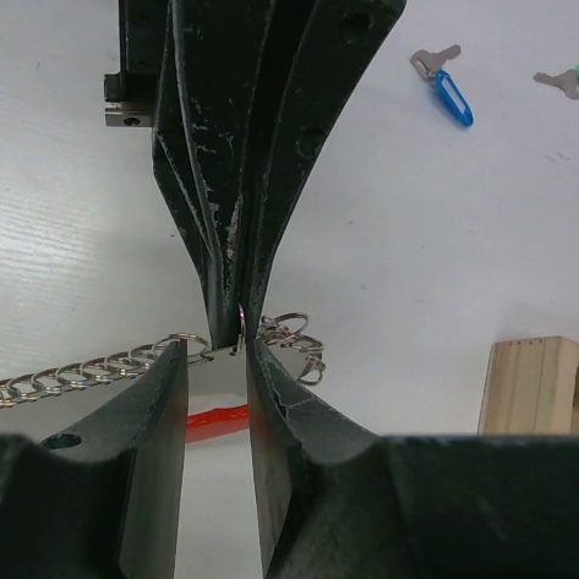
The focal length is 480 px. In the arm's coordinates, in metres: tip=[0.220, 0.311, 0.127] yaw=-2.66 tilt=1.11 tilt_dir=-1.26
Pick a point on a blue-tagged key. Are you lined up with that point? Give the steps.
Blue-tagged key: pixel (429, 64)
Where the gripper would land if it went straight down: (151, 366)
Error right in the image: about 0.202 m
Error up in the image: about 0.227 m
Image right, in the arm's axes = (cos(yaw), sin(yaw)) = (cos(-2.66), sin(-2.66)) = (-0.886, -0.463)
Image up, in the arm's axes = (-sin(yaw), cos(yaw)) = (0.463, -0.886)
Move = error right * image right + error up * image up = 0.202 * (-0.886, -0.463) + 0.227 * (0.463, -0.886) = (-0.074, -0.295) m
New position = tip + move = (0.220, 0.311) + (-0.074, -0.295) = (0.146, 0.016) m
Length of the move = sqrt((-0.074)^2 + (-0.295)^2) = 0.304 m
Lined up (within 0.02 m)? 0.304 >= 0.02, so no
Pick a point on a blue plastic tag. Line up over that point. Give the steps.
Blue plastic tag: pixel (446, 86)
Where the gripper would land if it went straight down: (151, 366)
Error right in the image: about 0.207 m
Error up in the image: about 0.204 m
Image right, in the arm's axes = (cos(yaw), sin(yaw)) = (cos(-2.66), sin(-2.66)) = (-0.886, -0.463)
Image up, in the arm's axes = (-sin(yaw), cos(yaw)) = (0.463, -0.886)
Move = error right * image right + error up * image up = 0.207 * (-0.886, -0.463) + 0.204 * (0.463, -0.886) = (-0.089, -0.277) m
New position = tip + move = (0.220, 0.311) + (-0.089, -0.277) = (0.131, 0.034) m
Length of the move = sqrt((-0.089)^2 + (-0.277)^2) = 0.291 m
Lined up before the move (within 0.02 m)? 0.291 >= 0.02, so no
